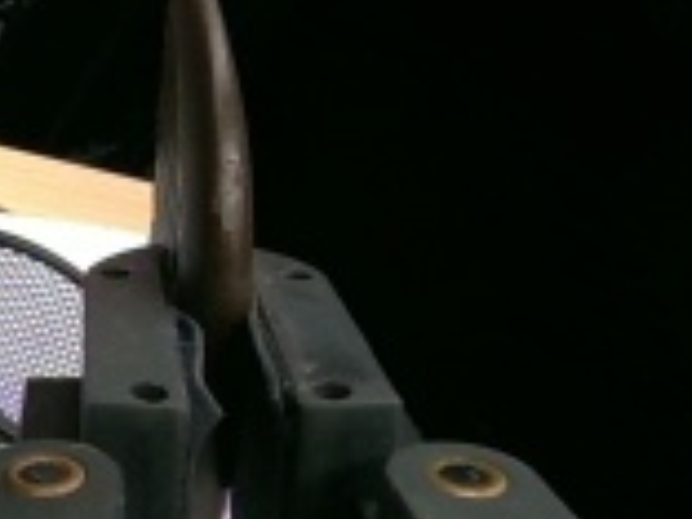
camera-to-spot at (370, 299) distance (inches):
57
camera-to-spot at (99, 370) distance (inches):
3
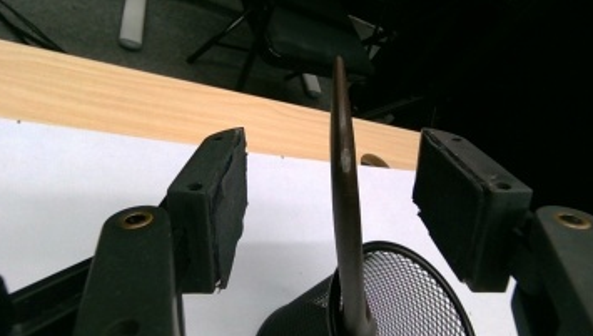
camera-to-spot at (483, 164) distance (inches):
3
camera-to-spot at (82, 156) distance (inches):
10
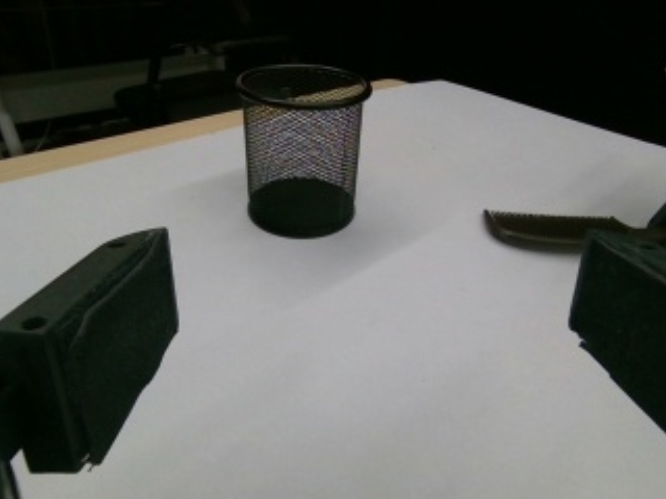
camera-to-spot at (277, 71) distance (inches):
13
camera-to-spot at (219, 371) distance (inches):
9
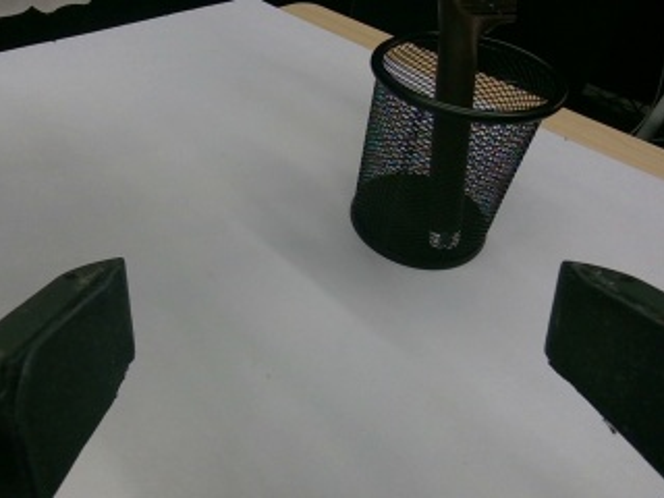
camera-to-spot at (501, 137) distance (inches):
8
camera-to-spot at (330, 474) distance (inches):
7
